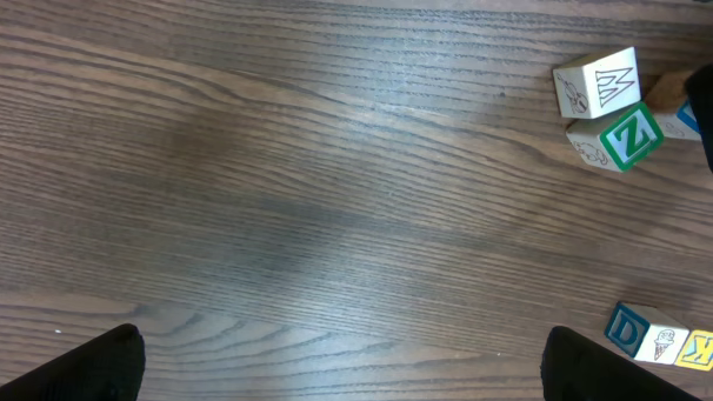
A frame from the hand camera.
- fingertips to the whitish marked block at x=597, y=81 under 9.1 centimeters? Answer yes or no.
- No
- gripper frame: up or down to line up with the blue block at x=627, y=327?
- Down
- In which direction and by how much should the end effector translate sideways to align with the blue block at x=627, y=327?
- Right 20.9 centimeters
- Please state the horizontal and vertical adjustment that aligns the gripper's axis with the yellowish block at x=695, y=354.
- Right 25.0 centimeters / down 13.3 centimeters
